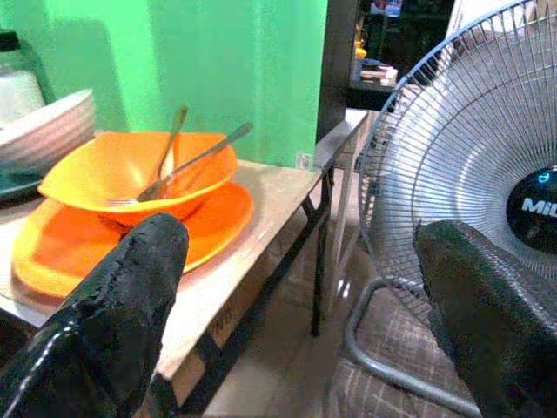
Determine whether pixel (8, 213) is positioned at a distance of less than 160 millimetres from the camera. (yes/no)
=> No.
depth of pixel (519, 326)
In mm, please.
=> 60
How much distance separates the camera from pixel (424, 394), in mm?
=> 475
How far off is pixel (153, 297) from whoever took this picture, in mm?
=> 76
What depth would a depth sensor at the camera report for pixel (365, 327), in mm?
=> 583
Pixel (519, 326) and pixel (8, 213): distance, in mm?
=> 459
I want to know how far pixel (273, 165) is from the camera. In mm, please.
=> 504
